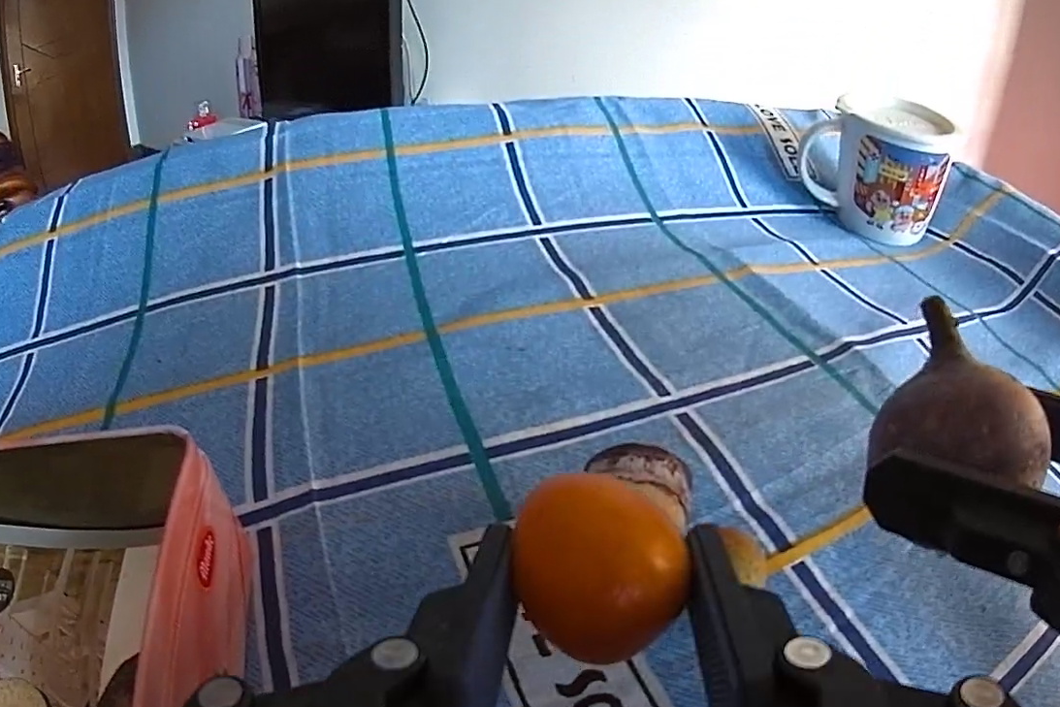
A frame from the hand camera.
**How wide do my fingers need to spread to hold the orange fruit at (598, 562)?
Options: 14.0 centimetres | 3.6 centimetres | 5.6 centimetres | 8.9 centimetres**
3.6 centimetres

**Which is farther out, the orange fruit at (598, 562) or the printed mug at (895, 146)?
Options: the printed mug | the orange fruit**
the printed mug

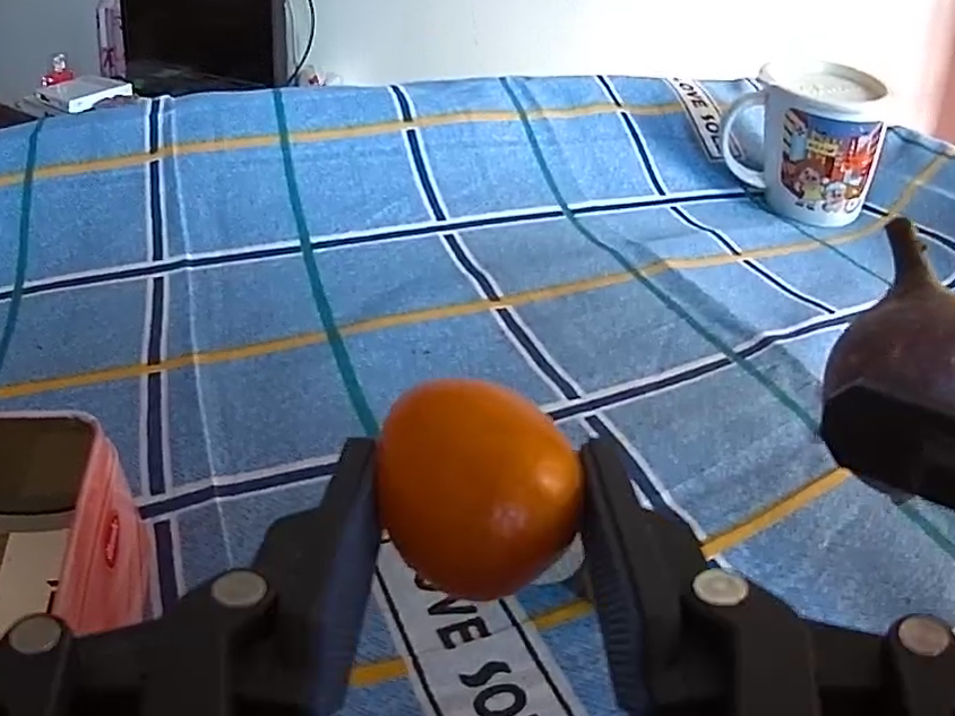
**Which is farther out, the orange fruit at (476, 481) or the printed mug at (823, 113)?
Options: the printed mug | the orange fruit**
the printed mug

